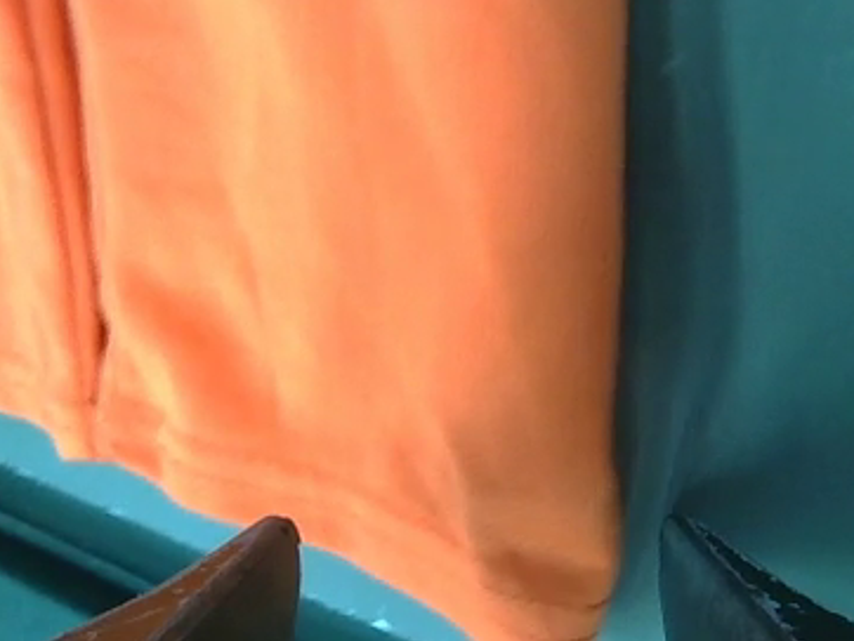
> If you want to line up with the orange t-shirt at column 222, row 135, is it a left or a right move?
left
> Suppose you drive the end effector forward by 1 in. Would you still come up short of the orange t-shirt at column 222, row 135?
yes
